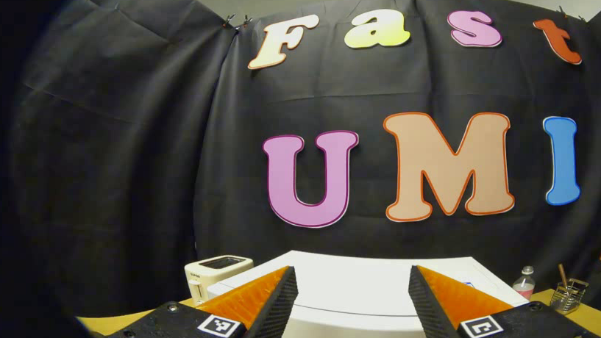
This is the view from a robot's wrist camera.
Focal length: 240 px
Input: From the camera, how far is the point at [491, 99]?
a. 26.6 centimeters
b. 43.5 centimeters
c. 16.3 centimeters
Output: b. 43.5 centimeters
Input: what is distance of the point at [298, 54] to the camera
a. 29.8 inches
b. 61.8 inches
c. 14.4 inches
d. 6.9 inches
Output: a. 29.8 inches
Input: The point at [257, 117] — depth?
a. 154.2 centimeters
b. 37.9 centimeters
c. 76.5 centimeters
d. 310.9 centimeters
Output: c. 76.5 centimeters
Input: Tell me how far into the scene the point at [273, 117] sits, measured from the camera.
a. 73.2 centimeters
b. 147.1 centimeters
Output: a. 73.2 centimeters
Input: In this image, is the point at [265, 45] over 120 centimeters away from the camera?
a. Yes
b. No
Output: b. No
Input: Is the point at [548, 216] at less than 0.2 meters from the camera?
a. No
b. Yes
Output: a. No
